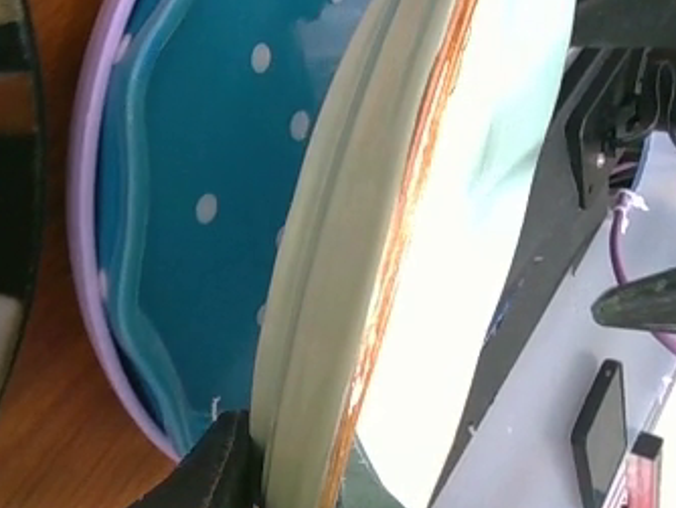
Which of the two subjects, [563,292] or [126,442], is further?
[563,292]

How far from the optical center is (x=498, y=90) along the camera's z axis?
208 millimetres

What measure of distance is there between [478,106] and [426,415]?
0.269 feet

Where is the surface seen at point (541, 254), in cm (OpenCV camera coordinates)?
(12.1, 0.0, 47.3)

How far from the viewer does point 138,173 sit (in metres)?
0.17

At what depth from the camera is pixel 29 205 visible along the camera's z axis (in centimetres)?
15.8

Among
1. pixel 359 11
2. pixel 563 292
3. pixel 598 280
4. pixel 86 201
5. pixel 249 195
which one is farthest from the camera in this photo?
pixel 598 280

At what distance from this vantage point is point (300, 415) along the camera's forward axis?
0.10 metres

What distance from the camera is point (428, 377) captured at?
209 mm

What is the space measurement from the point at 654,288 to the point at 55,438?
0.16 metres

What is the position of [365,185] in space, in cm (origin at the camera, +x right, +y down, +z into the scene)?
(0.3, -0.9, 10.1)

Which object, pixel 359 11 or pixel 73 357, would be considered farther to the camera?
pixel 359 11

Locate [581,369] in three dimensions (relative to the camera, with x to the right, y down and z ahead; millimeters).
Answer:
(186, 88, 598)

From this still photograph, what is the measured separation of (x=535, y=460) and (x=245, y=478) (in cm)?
47.8

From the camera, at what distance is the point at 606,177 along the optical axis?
53.2 centimetres

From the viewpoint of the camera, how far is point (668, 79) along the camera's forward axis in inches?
19.73

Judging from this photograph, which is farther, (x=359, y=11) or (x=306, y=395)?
(x=359, y=11)

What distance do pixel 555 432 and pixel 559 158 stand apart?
0.22 m

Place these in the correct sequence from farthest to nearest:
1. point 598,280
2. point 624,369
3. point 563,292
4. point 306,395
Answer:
point 624,369, point 598,280, point 563,292, point 306,395

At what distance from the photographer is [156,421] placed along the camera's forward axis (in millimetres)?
197

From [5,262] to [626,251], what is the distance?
563mm

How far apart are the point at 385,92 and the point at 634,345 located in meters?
0.67

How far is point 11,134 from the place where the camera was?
15.3 cm
